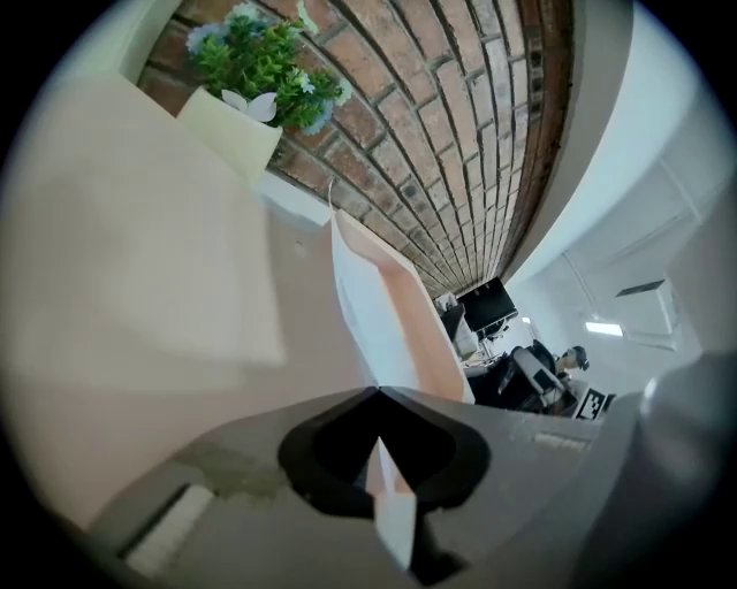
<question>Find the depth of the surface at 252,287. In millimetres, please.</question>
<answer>125 millimetres</answer>
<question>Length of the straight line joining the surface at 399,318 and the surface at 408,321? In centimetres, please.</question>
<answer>1.9 centimetres</answer>
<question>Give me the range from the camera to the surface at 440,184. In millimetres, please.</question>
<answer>384 millimetres</answer>
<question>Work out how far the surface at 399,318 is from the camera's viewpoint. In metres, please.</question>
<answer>0.314 metres</answer>
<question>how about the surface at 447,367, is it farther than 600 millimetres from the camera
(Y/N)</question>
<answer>N</answer>
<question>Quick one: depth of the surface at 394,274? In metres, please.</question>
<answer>0.341 metres</answer>
